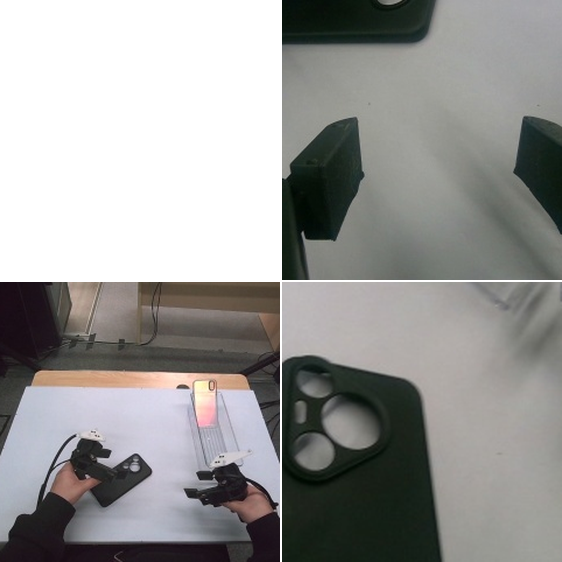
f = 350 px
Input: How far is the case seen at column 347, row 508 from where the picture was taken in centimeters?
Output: 14.1 cm, roughly.
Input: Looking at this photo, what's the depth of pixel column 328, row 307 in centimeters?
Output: Maybe 20.3 cm.
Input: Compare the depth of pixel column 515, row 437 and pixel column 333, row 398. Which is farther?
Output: Pixel column 515, row 437 is farther.
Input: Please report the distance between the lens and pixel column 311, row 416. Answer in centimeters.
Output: Around 15.2 cm.
